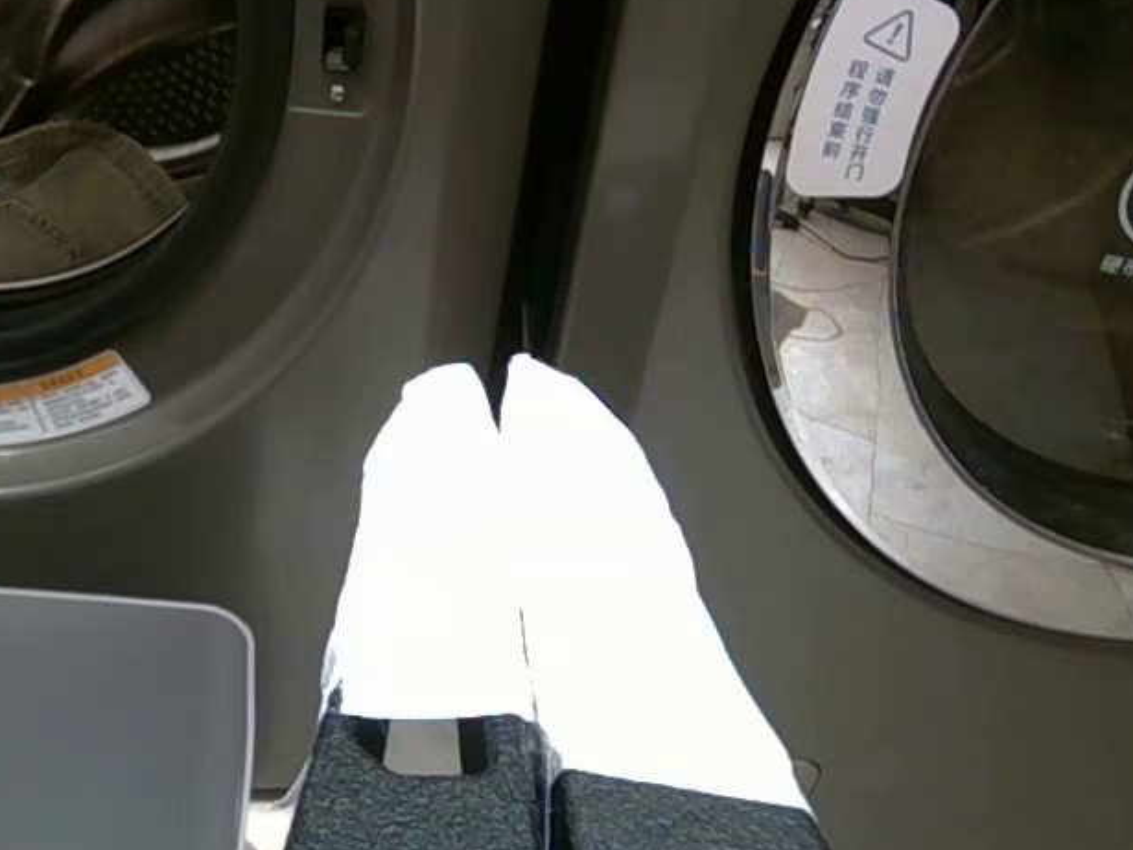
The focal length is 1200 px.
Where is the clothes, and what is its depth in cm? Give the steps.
Position in the image: (17, 201)
Edges: (6, 282), (12, 134)
Size in the image = sqrt((12 - 6)^2 + (282 - 134)^2) = 148 px
Physical size: about 9.9 cm
Depth = focal length * physical size / size in the image = 1200 * 9.9 / 148 = 80.3 cm
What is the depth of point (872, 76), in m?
0.54
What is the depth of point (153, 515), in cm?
74.8
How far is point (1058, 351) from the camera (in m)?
0.62
